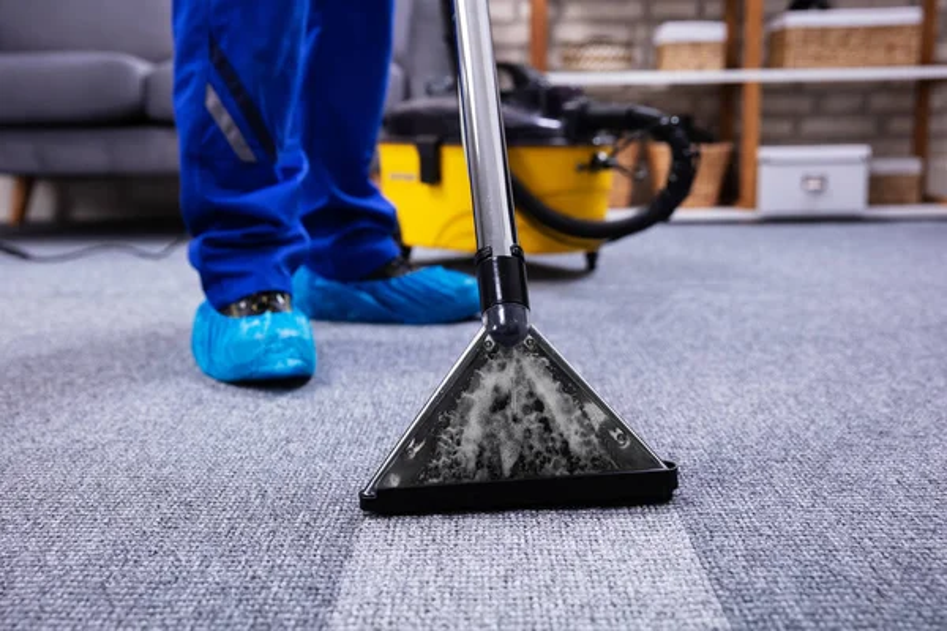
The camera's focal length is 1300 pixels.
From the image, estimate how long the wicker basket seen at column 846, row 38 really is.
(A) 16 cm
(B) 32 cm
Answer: B
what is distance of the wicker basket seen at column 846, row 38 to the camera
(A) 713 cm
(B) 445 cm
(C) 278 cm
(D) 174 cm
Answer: C
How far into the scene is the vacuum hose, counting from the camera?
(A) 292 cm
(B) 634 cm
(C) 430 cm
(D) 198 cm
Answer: D
